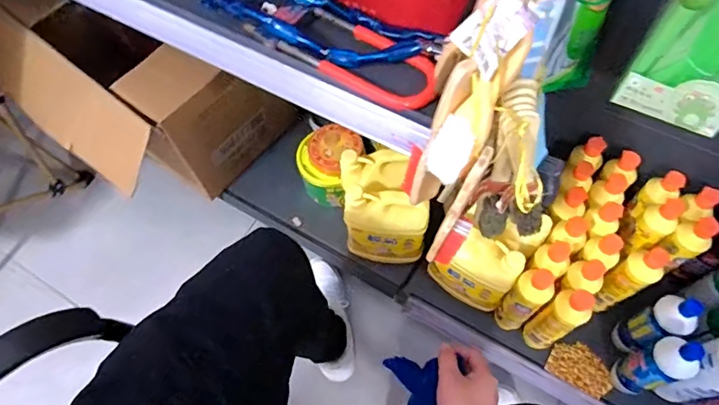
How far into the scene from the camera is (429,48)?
55.5 cm

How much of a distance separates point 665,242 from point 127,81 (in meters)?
0.981

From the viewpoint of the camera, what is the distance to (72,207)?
122.3cm

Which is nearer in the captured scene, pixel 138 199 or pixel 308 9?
pixel 308 9

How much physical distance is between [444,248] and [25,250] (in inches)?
44.41

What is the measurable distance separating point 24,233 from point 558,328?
1.235m

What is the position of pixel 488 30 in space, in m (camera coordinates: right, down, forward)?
(0.098, -0.130, 0.349)

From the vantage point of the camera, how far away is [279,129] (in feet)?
3.463

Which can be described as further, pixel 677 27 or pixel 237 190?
pixel 237 190

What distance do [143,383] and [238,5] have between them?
1.515 feet

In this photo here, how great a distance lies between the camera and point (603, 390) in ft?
2.633

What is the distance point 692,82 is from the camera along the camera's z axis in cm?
46.3

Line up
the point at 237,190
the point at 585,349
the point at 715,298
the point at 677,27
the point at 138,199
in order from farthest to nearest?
the point at 138,199 > the point at 237,190 > the point at 585,349 > the point at 715,298 > the point at 677,27

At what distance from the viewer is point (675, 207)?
72.3cm

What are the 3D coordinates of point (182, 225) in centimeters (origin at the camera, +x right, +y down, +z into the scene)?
(-49.1, 6.4, 130.6)

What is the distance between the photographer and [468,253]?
73.4 centimetres

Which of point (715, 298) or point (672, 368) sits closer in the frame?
point (672, 368)

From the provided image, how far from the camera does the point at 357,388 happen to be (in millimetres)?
968

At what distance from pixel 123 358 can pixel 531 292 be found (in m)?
0.558

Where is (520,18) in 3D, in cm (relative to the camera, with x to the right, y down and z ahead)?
(11.3, -12.8, 32.2)

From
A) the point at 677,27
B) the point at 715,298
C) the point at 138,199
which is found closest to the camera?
the point at 677,27

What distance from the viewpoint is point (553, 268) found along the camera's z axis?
0.716 metres

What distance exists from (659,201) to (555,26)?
0.379m
